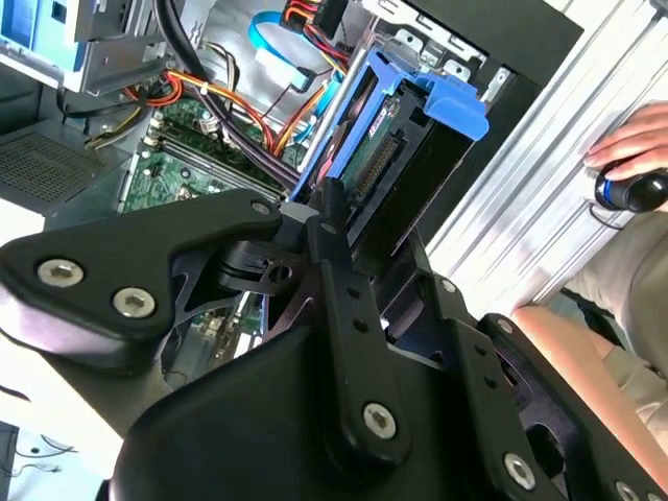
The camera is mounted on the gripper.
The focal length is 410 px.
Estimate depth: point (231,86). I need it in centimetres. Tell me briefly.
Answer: It's about 34 centimetres away.
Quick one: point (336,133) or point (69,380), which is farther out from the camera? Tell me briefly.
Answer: Point (336,133) is deeper.
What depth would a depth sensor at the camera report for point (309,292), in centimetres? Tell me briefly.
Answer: 10 centimetres, roughly.
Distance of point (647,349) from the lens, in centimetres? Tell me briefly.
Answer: 54 centimetres, roughly.
